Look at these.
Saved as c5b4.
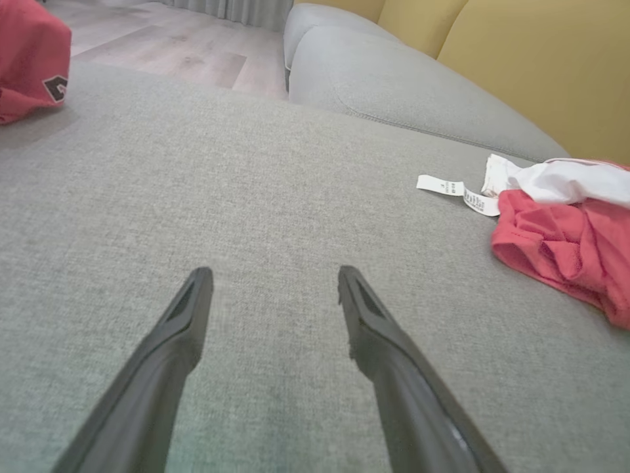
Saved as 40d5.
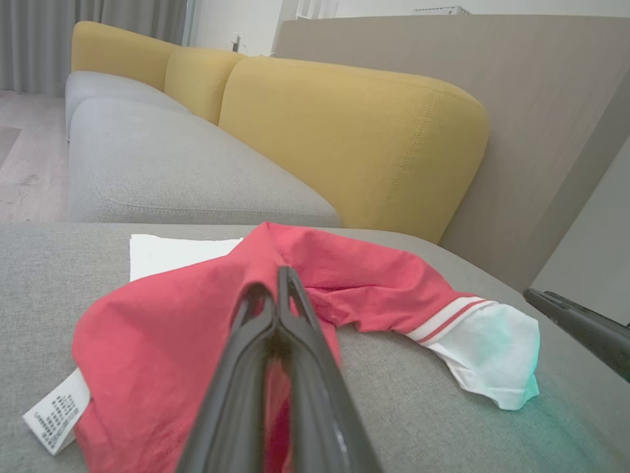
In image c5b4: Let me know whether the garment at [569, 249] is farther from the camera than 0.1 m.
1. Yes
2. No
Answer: 1
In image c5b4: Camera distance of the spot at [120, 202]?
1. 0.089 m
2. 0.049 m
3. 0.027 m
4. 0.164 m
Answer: 4
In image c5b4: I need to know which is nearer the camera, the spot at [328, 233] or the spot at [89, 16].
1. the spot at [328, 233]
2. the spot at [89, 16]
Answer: 1
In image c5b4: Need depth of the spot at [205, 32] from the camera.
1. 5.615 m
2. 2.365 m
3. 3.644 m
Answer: 2
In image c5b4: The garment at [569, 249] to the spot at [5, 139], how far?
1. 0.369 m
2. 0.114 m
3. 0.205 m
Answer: 1
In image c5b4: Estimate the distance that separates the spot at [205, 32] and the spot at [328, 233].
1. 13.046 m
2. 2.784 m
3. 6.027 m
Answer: 2
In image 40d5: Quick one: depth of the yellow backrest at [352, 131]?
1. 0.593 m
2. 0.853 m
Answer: 2
